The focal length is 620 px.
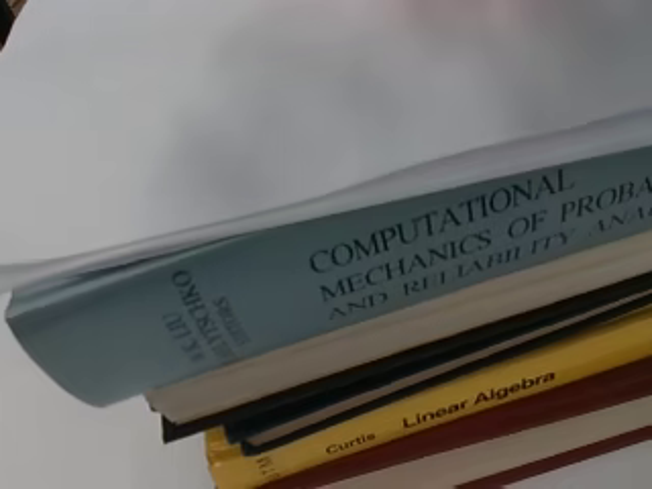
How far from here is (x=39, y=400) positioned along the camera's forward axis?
307 millimetres

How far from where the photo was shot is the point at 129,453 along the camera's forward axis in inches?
11.03

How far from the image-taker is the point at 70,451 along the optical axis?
11.27 inches

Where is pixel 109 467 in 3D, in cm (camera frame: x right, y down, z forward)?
(-9.8, 9.9, 27.7)

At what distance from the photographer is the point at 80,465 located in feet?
0.919

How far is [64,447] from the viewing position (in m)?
0.288

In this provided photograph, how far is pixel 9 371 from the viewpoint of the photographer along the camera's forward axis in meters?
0.319

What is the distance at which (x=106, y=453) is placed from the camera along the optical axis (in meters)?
0.283

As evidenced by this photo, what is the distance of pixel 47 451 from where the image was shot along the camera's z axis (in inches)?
11.33

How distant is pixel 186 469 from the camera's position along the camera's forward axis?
0.270 metres
